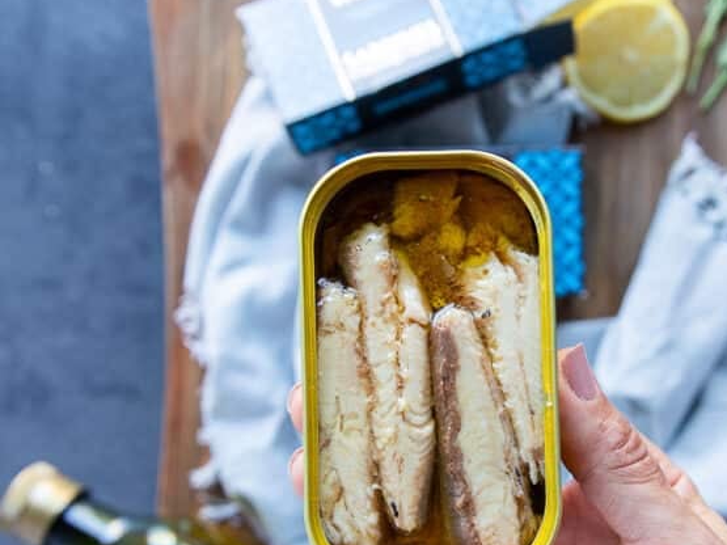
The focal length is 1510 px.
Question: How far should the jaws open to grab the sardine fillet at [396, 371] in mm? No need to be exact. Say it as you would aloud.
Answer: fifteen millimetres

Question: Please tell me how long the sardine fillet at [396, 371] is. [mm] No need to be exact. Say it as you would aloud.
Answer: eighty millimetres

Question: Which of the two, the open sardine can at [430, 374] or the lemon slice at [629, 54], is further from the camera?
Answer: the lemon slice

